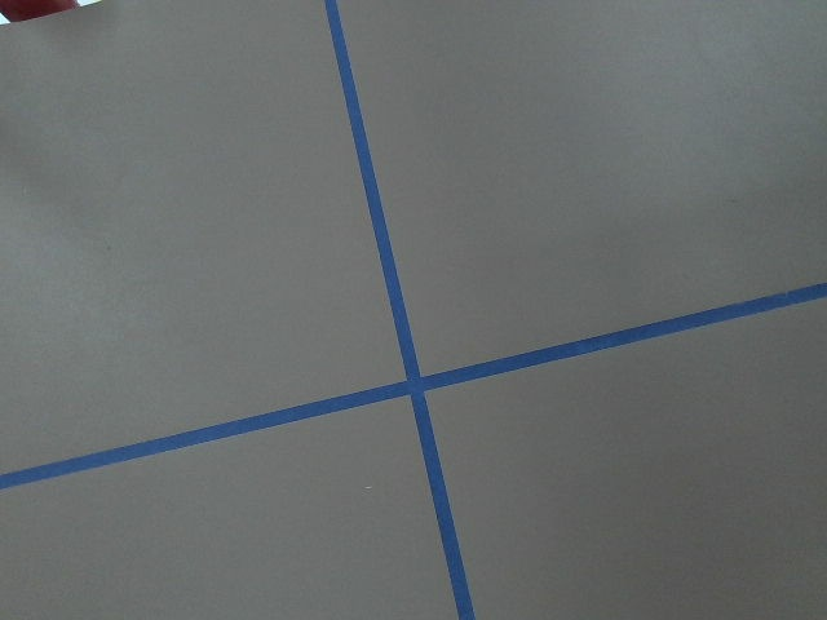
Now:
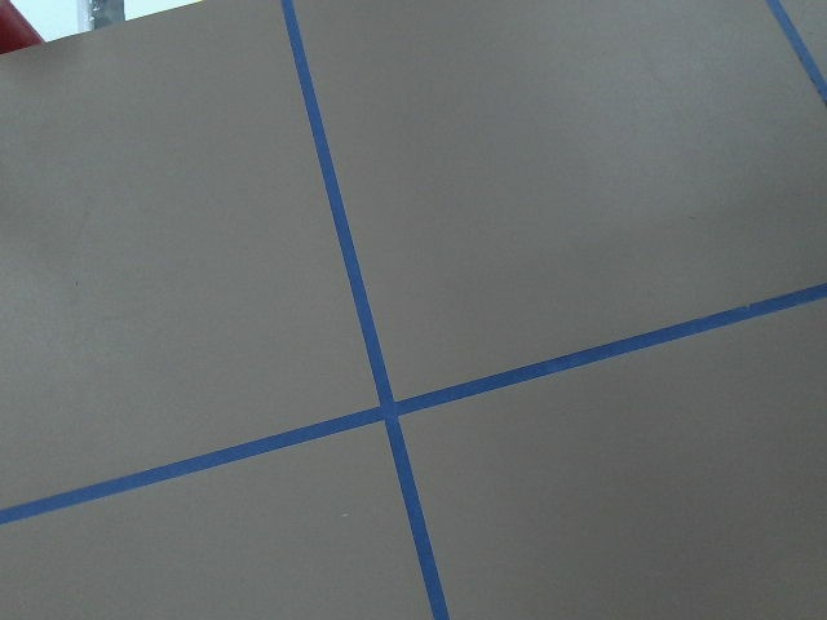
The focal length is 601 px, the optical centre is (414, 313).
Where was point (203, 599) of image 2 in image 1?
[227, 563]
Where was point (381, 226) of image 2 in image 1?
[413, 200]
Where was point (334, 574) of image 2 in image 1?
[356, 544]
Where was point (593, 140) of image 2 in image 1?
[633, 117]
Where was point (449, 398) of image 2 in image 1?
[476, 375]
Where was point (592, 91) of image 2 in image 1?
[634, 67]
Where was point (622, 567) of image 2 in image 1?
[645, 550]
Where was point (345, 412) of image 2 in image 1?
[372, 385]
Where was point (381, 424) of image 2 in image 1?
[407, 398]
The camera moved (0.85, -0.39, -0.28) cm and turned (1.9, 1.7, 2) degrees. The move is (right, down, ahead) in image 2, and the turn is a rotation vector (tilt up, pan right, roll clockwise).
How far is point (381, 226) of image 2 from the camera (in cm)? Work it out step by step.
Match in image 1: (413, 200)
Lens distortion: small
Corrected for the turn = (413, 200) rotated by (-1.9, -1.7, -2) degrees = (392, 221)
Disparity in x = 392 - 381 = 11 px
Pixels from centre = 392 - 414 = -22 px
Depth = (focal length × move right - pixels from centre × move ahead) / disparity = (601 × 0.85 - (-22) × (-0.28)) / 11 = (510.85 - 6.16) / 11 = 504.69 / 11 = 45.9 cm
